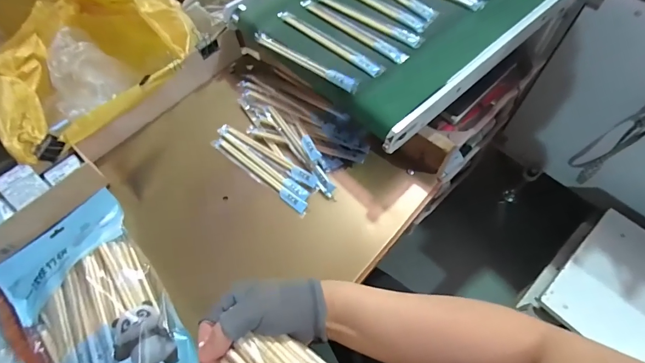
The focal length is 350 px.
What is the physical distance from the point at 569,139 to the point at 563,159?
2.75 inches

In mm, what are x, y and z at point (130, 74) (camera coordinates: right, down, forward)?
(-437, -243, 787)

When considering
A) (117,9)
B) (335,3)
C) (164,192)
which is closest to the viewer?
(164,192)

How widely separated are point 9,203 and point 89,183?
10.6cm

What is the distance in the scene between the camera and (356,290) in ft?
1.050

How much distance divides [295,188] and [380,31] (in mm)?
305

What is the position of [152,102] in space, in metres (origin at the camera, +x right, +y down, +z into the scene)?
(-0.361, -0.167, 0.732)

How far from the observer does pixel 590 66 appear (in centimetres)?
74.8

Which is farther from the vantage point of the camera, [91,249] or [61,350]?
[91,249]

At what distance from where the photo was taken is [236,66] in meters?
0.734

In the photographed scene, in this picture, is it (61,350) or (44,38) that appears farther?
(44,38)

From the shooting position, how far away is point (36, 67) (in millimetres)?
671

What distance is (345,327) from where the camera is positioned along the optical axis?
31.6 centimetres

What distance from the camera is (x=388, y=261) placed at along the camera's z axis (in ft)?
2.986

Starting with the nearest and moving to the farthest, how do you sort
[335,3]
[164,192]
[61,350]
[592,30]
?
[61,350], [164,192], [335,3], [592,30]

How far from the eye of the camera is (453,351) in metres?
0.290

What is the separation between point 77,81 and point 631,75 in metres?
1.129

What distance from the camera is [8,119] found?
1.804 feet

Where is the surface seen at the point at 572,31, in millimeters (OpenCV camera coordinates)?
(533, -320, 736)

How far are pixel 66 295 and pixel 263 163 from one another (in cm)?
33.5

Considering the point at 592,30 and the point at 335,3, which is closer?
the point at 335,3

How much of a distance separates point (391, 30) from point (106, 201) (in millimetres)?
548

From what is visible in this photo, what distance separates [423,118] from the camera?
0.540 meters
